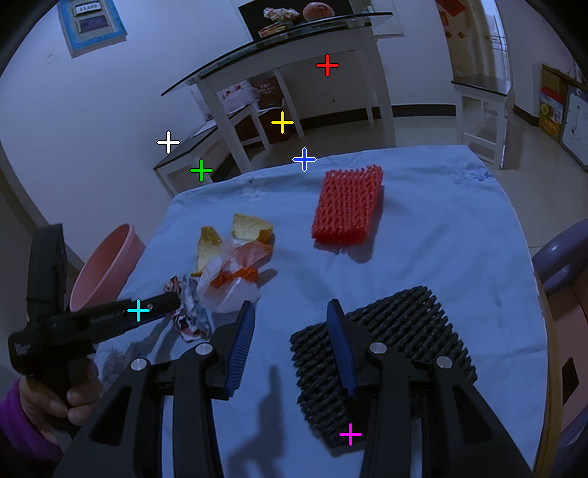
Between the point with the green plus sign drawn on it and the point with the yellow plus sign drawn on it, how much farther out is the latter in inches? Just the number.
26.1
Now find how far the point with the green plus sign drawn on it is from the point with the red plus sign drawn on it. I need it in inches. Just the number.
51.8
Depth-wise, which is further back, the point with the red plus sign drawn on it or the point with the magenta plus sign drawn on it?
point with the red plus sign drawn on it
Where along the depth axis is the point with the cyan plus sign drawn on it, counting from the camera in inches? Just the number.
6.1
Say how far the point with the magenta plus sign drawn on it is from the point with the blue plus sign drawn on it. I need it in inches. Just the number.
60.2
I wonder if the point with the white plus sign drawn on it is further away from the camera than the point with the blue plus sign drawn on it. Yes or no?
No.
